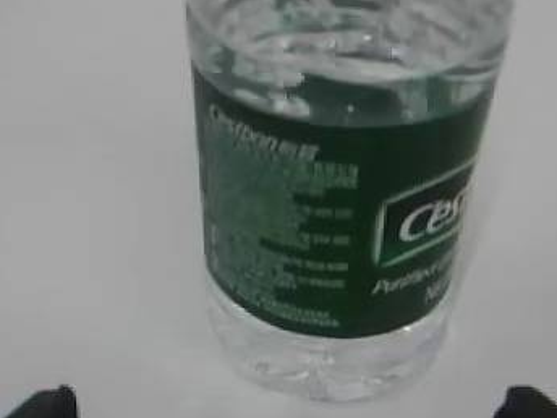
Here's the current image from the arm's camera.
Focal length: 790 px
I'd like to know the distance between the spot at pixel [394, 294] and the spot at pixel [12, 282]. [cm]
11.2

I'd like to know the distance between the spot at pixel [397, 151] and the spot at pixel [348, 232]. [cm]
1.9

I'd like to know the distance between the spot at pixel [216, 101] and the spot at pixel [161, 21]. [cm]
20.0

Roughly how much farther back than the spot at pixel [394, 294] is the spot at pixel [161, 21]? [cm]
17.4

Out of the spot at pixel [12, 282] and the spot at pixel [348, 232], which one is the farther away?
spot at pixel [12, 282]

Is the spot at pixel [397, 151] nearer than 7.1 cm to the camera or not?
No.

